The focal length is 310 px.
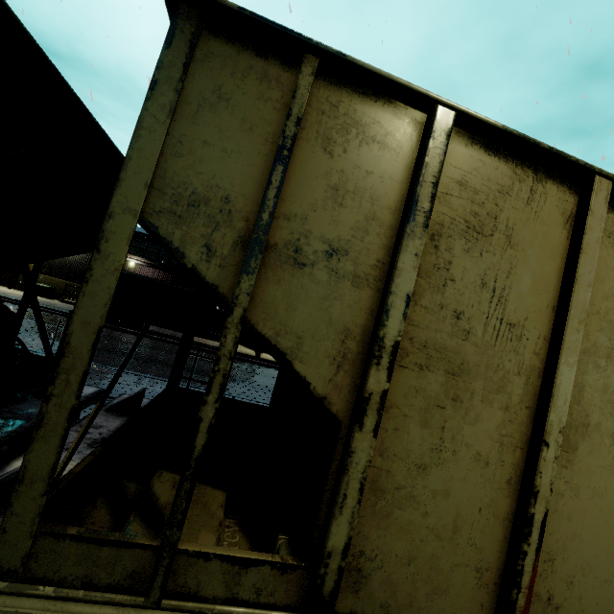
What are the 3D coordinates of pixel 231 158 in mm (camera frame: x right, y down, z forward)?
(-389, -766, 1586)

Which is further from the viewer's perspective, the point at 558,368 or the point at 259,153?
the point at 558,368

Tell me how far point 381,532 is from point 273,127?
2.26 m

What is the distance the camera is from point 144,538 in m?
1.48

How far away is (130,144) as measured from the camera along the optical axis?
58.4 inches

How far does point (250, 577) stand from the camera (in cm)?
154

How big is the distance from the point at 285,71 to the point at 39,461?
225 cm

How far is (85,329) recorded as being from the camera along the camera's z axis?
1420 millimetres

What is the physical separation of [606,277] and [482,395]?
1199 mm

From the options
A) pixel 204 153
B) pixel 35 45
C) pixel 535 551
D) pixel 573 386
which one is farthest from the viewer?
pixel 35 45

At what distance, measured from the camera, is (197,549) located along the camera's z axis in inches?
59.1

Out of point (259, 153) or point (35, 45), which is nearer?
point (259, 153)

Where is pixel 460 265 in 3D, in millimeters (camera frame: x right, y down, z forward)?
(912, -247, 1818)

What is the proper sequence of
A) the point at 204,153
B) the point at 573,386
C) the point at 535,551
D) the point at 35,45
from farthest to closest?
the point at 35,45 → the point at 573,386 → the point at 535,551 → the point at 204,153

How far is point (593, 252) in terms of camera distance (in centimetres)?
191

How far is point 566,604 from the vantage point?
1879mm

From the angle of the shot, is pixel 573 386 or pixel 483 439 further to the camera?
pixel 573 386

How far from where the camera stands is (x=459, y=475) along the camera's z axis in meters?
1.77

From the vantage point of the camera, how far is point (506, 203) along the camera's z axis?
1.89 m

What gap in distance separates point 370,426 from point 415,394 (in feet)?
1.12

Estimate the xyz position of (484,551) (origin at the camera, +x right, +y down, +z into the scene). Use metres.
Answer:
(1.04, 1.42, 1.79)

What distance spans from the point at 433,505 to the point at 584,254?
1763 mm

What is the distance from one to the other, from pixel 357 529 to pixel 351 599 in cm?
36
